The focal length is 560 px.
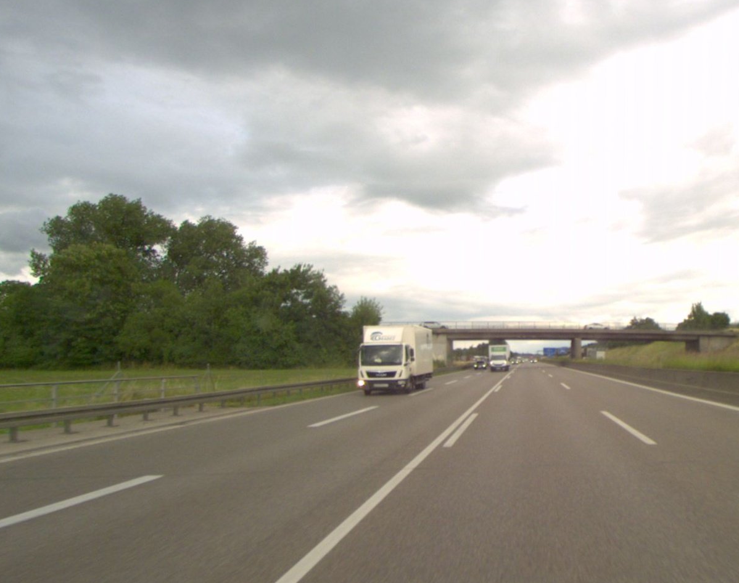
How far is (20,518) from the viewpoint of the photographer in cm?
756

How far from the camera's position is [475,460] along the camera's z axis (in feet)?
29.2

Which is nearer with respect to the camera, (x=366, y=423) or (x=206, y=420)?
(x=366, y=423)

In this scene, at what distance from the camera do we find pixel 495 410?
17150mm

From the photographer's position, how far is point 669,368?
23.7 metres

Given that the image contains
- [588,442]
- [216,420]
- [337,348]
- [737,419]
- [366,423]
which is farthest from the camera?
[337,348]

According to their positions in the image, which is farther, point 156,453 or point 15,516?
point 156,453

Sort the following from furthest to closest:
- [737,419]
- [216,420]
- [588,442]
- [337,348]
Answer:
[337,348] > [216,420] > [737,419] > [588,442]

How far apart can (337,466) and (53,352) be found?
81338 mm

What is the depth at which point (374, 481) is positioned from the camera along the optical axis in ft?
25.9

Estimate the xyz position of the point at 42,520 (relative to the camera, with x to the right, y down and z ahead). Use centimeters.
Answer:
(-354, 264, 732)

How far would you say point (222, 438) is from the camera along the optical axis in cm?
1411

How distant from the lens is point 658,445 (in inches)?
357

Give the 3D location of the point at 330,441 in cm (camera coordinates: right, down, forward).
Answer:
(-71, 322, 1236)

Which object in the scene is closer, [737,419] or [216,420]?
[737,419]

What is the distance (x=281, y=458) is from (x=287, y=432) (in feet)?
13.1

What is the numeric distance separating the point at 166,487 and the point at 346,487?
2.65 metres

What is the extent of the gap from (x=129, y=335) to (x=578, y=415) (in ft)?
240

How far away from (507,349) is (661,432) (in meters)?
60.1

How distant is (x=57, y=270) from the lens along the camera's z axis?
3393 inches

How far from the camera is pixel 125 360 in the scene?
3245 inches

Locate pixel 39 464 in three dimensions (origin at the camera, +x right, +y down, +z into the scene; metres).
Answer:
(-5.63, 3.21, 11.73)

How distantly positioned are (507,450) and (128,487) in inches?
229
